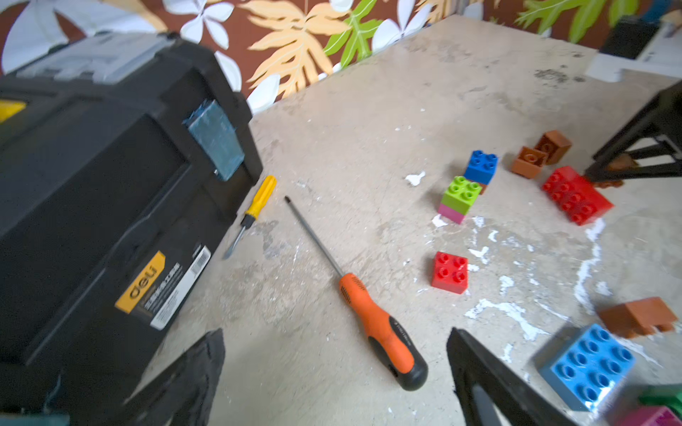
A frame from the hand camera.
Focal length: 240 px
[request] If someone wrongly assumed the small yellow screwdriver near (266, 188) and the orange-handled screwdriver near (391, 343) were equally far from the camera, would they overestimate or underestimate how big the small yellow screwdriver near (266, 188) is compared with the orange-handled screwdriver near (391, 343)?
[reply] underestimate
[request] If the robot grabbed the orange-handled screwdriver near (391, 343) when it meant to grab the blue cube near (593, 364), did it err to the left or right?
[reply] left
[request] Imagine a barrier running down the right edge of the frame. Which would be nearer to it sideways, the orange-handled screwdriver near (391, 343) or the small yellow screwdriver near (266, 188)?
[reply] the orange-handled screwdriver
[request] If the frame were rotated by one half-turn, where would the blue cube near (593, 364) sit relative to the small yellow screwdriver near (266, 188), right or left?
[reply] left
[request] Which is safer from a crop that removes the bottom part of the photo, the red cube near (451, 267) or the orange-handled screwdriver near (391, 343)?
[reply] the red cube
